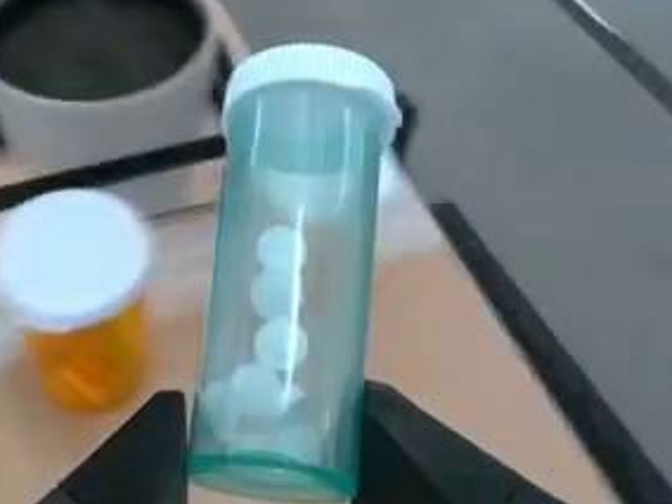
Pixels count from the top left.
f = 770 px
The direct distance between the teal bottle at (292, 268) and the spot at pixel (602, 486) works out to 19.2 centimeters.
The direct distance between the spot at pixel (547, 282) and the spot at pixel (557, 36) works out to 81.3 centimeters.
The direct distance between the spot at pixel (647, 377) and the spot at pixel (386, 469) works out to 149.7 centimeters.
